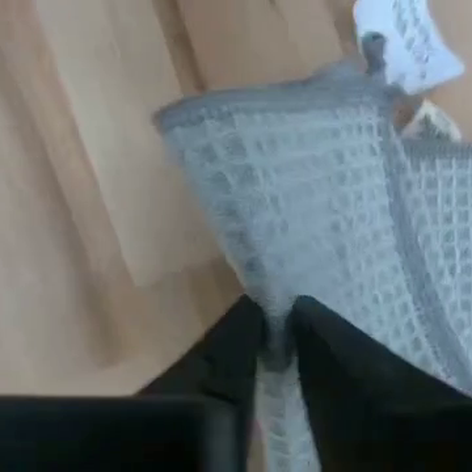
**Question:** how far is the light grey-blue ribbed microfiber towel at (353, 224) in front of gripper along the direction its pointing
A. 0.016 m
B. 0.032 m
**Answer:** B. 0.032 m

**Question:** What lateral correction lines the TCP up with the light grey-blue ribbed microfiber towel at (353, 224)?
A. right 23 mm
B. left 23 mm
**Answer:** A. right 23 mm

